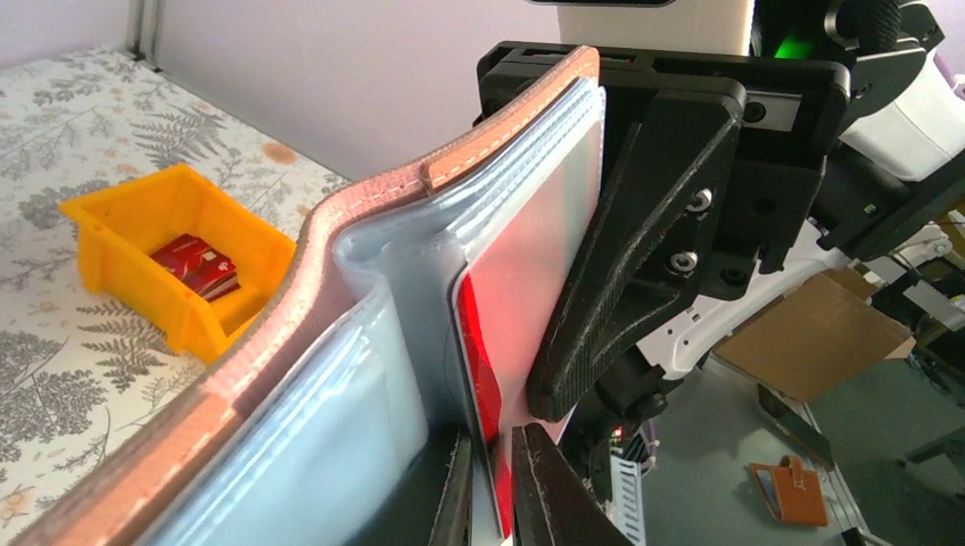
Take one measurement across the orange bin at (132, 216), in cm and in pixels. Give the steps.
Physical size ≈ 13.2 cm
Edges: (128, 304), (213, 184)
Apparent size = sqrt((213 - 128)^2 + (304 - 184)^2) = 147 px
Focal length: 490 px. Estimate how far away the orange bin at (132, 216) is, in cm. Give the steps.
Depth = focal length * physical size / apparent size = 490 * 13.2 / 147 = 44.0 cm
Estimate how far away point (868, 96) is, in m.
0.212
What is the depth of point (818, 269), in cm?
42.4
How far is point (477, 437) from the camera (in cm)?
8.6
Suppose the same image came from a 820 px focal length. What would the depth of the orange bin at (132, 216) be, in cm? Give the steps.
Depth = focal length * physical size / apparent size = 820 * 13.2 / 147 = 73.6 cm
